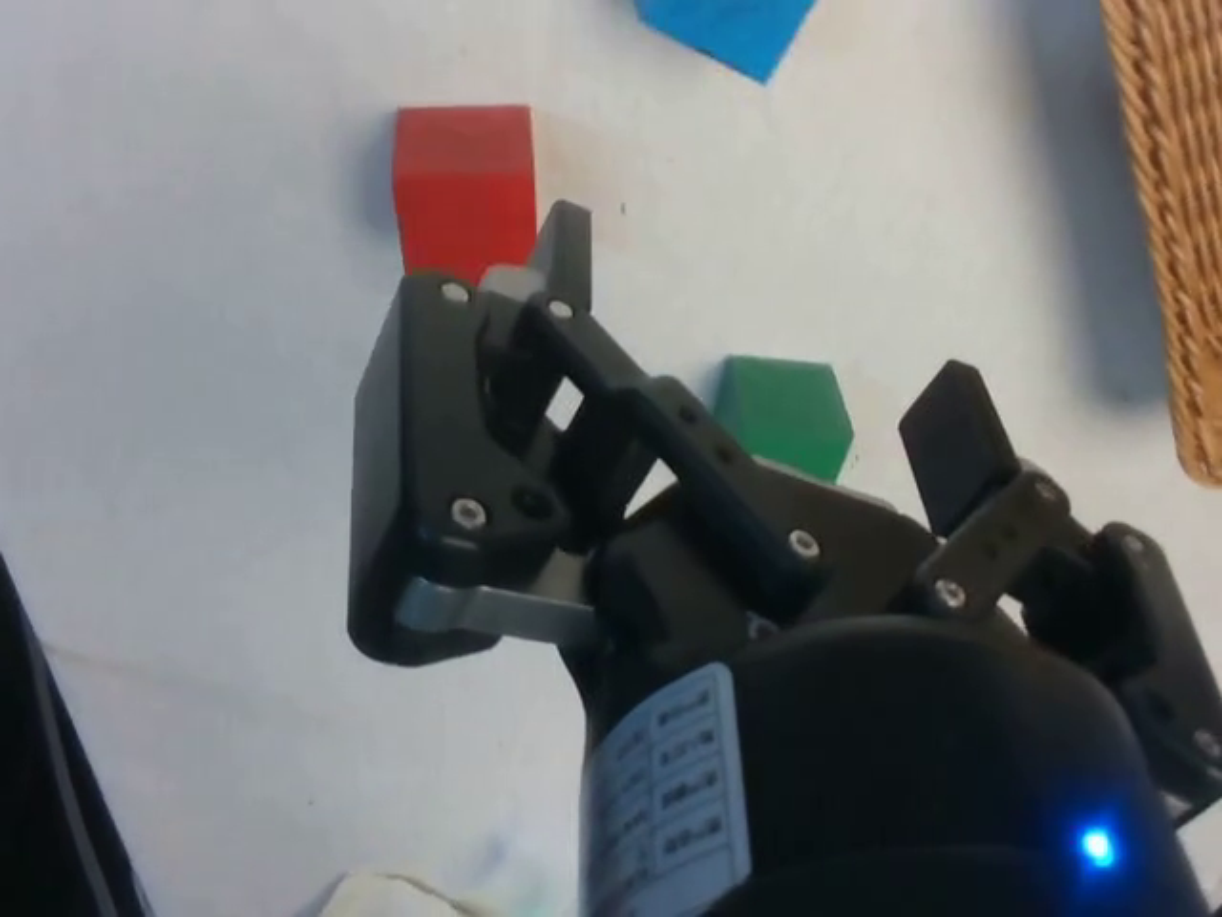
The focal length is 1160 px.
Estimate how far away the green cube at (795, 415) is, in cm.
53.0
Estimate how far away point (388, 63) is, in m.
0.42
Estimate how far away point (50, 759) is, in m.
0.67
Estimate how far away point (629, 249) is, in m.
0.48
